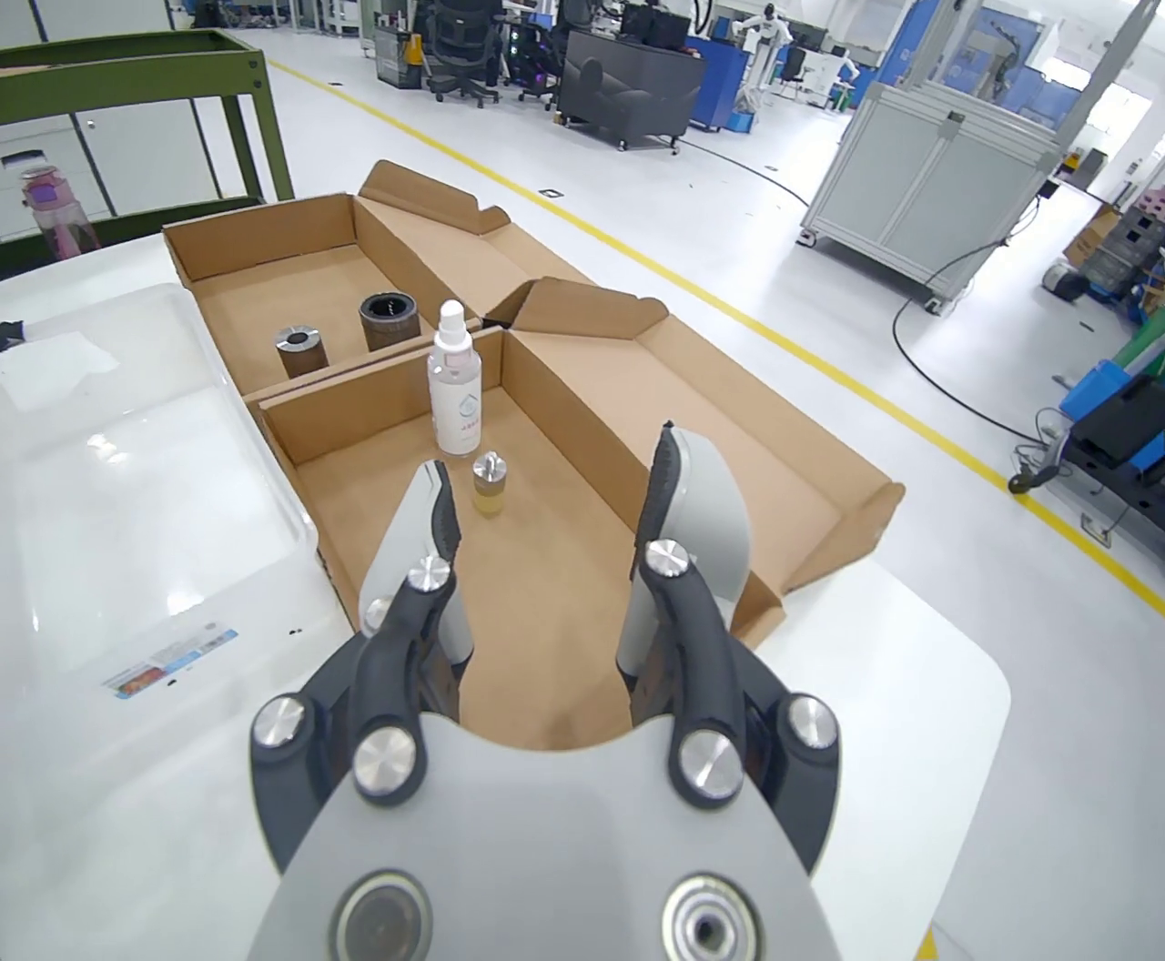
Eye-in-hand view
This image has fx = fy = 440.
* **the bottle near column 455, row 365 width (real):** 3.9 cm
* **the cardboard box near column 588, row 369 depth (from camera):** 41.7 cm
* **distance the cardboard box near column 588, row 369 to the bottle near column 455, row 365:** 14.3 cm
